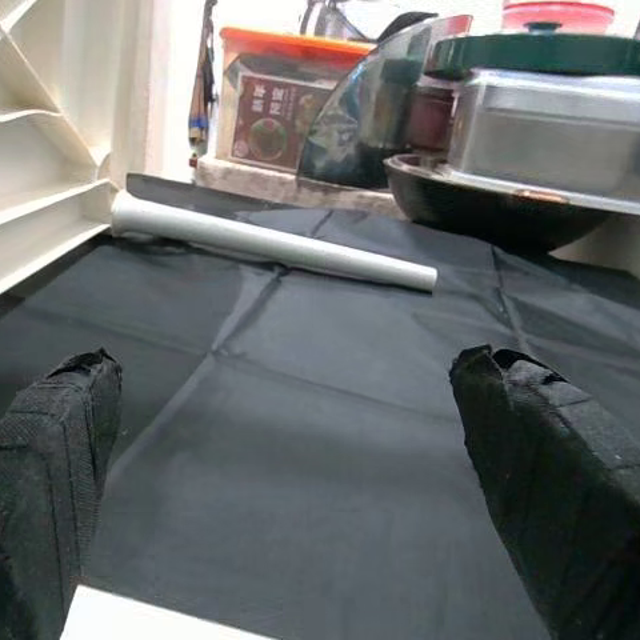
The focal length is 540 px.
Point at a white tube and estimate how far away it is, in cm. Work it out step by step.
Pixel: (140, 216)
Opposite edges: (113, 212), (436, 272)
Size in pixels = √((436 − 113)² + (272 − 212)²) = 329 px
Physical size ≈ 35.6 cm
Distance = focal length × physical size ÷ size in pixels = 540 × 35.6 ÷ 329 = 58.4 cm
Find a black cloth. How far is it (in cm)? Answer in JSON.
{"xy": [295, 496], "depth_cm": 26.2}
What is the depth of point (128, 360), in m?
0.363
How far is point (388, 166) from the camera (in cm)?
90.1
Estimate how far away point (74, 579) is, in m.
0.079
